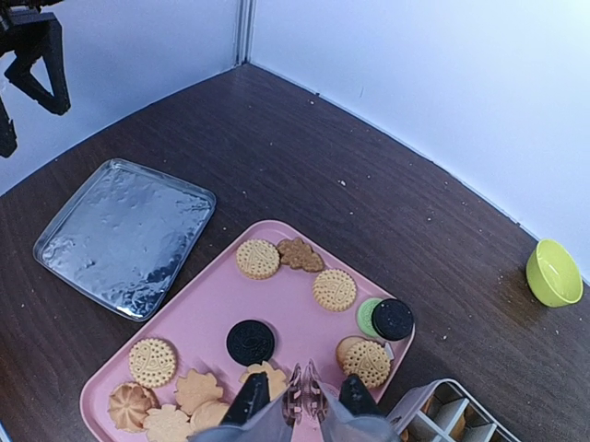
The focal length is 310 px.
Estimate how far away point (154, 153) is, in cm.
42.2
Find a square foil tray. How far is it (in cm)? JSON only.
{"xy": [120, 241], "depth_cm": 32.4}
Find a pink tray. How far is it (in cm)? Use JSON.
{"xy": [219, 298], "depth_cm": 30.7}
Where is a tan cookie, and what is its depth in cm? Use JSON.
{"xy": [335, 287], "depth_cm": 32.7}
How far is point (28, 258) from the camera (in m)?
0.282
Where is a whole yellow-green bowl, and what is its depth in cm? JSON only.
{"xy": [554, 276], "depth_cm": 38.8}
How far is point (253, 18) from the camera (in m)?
0.597
